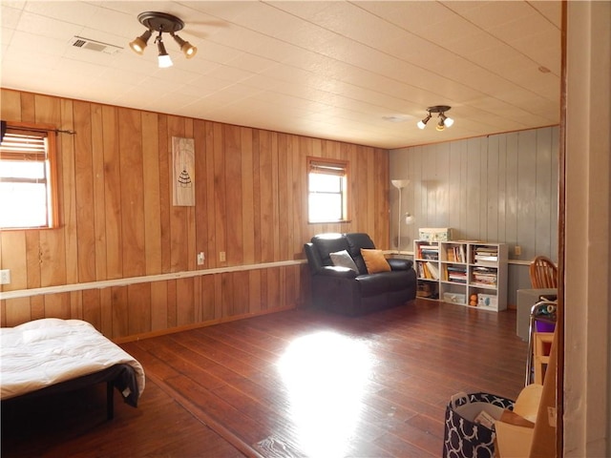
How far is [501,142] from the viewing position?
5492 mm

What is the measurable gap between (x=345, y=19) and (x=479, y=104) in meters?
2.31

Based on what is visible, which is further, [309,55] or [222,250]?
[222,250]

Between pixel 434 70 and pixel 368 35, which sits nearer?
pixel 368 35

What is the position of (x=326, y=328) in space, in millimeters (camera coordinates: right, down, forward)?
(227, 1101, 4535)

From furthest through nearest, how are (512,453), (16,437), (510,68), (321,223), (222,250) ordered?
1. (321,223)
2. (222,250)
3. (510,68)
4. (16,437)
5. (512,453)

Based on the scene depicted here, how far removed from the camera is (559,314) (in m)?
0.63

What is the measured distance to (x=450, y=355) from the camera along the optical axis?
3.64m

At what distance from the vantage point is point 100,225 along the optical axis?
12.9 feet

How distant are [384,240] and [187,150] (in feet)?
12.1

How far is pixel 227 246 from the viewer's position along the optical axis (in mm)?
4855

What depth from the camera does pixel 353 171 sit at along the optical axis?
635 cm

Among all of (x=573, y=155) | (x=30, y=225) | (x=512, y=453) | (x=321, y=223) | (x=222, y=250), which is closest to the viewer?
(x=573, y=155)

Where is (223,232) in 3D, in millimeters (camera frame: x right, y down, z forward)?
(-957, 39, 4816)

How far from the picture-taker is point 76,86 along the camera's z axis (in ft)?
11.1

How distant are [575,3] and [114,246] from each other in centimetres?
414

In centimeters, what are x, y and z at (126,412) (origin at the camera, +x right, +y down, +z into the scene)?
(-116, 120, 267)

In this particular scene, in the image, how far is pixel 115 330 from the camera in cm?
402

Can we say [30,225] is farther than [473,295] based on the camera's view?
No

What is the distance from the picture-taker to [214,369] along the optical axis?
338cm

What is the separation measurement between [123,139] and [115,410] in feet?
8.33

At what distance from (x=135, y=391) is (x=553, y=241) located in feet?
16.1

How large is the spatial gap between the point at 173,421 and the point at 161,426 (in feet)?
0.28
